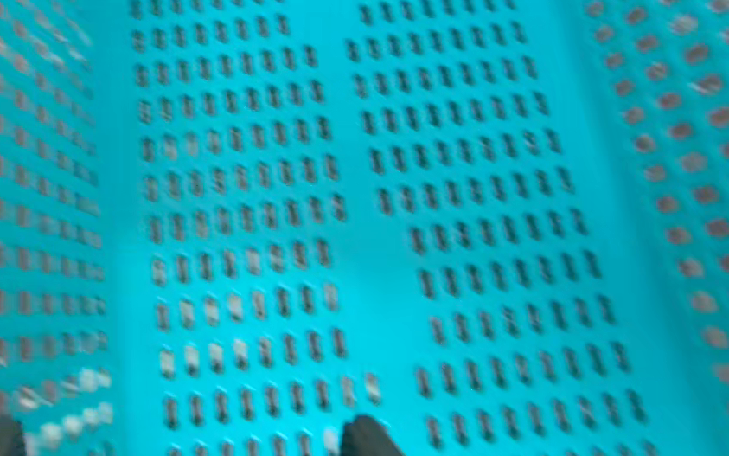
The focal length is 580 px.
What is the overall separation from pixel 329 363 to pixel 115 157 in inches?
4.26

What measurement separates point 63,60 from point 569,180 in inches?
7.87

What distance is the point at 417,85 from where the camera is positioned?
0.840 ft

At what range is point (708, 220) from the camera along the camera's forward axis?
24.4 centimetres

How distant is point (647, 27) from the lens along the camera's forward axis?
0.810 feet

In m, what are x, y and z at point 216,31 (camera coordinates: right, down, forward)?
(-0.061, -0.077, 0.236)

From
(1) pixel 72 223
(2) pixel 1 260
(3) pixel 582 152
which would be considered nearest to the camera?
(2) pixel 1 260

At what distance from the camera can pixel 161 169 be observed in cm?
22.1

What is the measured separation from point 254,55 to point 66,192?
101mm

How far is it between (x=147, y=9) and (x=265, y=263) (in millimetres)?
112

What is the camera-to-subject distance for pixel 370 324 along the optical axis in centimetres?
23.6

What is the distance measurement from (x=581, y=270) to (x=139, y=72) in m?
0.185

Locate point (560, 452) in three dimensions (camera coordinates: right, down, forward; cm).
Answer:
(6.1, 6.9, 24.7)

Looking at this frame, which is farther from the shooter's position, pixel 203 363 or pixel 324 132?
pixel 324 132

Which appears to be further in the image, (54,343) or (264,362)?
(264,362)

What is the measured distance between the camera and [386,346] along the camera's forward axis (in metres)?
0.236

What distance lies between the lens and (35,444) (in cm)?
13.6

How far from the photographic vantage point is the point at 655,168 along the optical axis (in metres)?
0.254

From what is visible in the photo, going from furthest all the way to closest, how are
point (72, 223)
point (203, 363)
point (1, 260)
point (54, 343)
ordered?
point (203, 363) → point (72, 223) → point (54, 343) → point (1, 260)

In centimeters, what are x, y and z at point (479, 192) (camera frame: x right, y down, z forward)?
(4.1, -1.5, 25.6)

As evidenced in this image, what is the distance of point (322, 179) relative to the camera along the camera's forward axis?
0.786 feet

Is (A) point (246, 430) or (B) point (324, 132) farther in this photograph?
(B) point (324, 132)

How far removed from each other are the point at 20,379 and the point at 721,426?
232 mm
